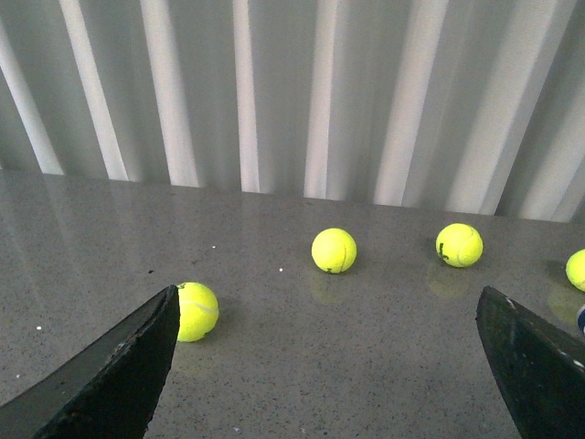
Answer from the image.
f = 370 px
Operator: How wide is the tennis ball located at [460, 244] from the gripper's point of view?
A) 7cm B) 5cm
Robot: A
